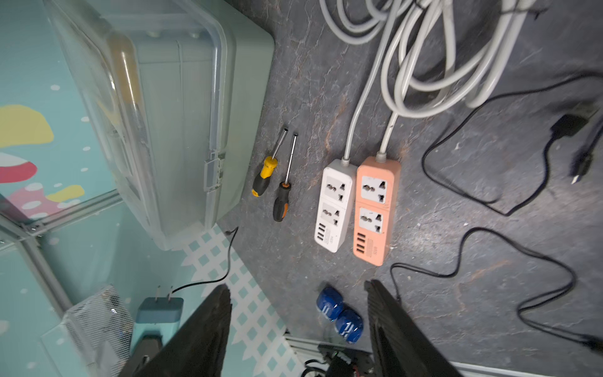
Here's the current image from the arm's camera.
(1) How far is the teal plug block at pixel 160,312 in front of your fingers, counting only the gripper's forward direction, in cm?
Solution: 8.1 cm
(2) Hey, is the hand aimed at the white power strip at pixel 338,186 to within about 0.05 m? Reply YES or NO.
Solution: NO
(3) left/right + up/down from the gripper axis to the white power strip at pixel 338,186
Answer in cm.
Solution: Right 6.1 cm, down 6.1 cm
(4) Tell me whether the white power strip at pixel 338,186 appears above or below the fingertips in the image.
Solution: Above
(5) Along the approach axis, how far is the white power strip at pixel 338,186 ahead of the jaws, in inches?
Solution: 8.8 in
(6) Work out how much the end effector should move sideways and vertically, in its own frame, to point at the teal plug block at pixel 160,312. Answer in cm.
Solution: Left 14.8 cm, down 12.9 cm
